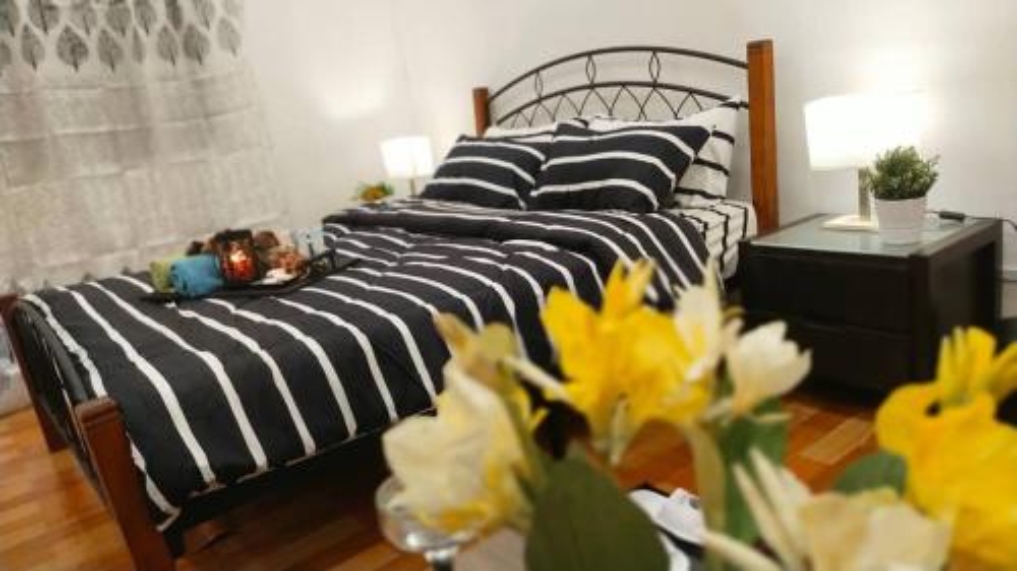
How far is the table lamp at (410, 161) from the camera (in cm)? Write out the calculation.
Endpoints: (411, 135), (411, 195)
Real size ≈ 30.1 cm
Apparent size = 195 − 135 = 60 px
Focal length ≈ 740 px
Depth = focal length × real size / apparent size = 740 × 30.1 / 60 = 371.2 cm
